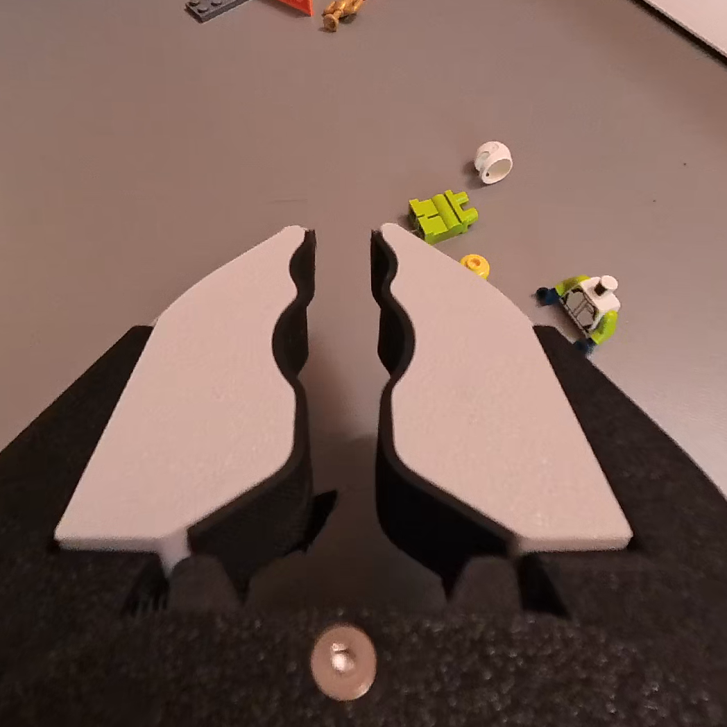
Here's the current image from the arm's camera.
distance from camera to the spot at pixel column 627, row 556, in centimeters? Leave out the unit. 6.8
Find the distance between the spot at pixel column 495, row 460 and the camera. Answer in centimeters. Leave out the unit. 7.6
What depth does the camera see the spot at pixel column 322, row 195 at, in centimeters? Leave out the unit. 20.3
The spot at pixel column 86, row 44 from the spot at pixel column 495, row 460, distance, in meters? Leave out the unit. 0.281
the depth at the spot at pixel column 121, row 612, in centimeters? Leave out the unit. 6.1
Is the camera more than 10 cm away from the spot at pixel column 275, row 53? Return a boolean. true
